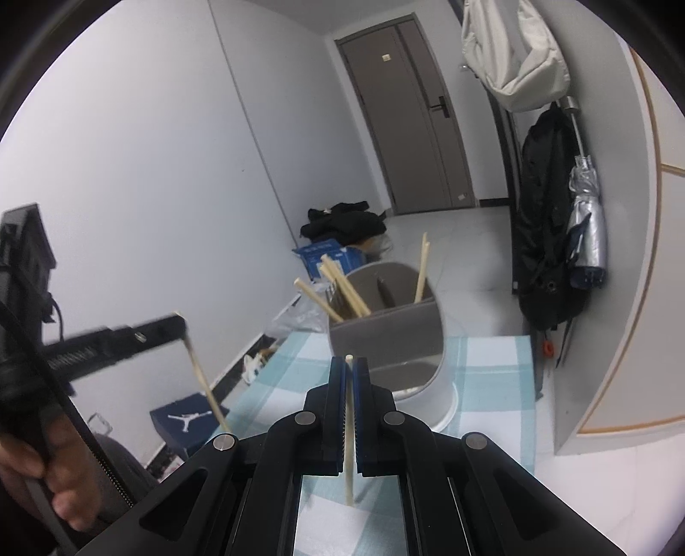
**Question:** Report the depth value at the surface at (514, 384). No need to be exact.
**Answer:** 0.27 metres

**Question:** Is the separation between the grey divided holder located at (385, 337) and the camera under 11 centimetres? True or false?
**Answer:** false

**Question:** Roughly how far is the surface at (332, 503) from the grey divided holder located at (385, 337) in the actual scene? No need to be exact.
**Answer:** 0.20 metres

